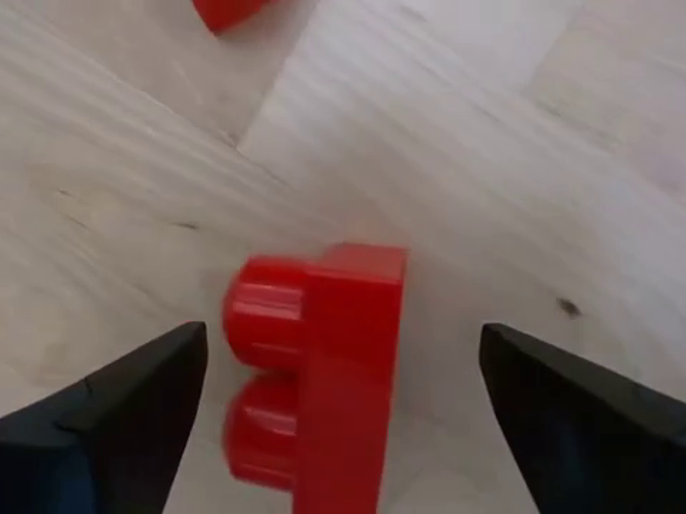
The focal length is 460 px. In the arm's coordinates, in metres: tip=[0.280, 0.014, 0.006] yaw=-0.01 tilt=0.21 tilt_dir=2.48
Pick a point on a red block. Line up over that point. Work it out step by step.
Red block: at (312, 309)
Spot straight below the gripper: (346, 337)
Offset right in the picture ≈ -0.006 m
Offset up in the picture ≈ 0.013 m
Picture right, in the arm's axes = (cos(yaw), sin(yaw)) = (cos(-0.01), sin(-0.01)) = (1.000, -0.010)
Picture up, in the arm's axes = (-sin(yaw), cos(yaw)) = (0.010, 1.000)
Move = offset right × picture right + offset up × picture up = -0.006 × (1.000, -0.010) + 0.013 × (0.010, 1.000) = (-0.006, 0.013) m
Goal = tip + move = (0.280, 0.014) + (-0.006, 0.013) = (0.274, 0.027) m
Distance to move = √((-0.006)² + 0.013²) = 0.014 m
Lined up to begin with (within 0.02 m)? 0.014 < 0.02, so yes
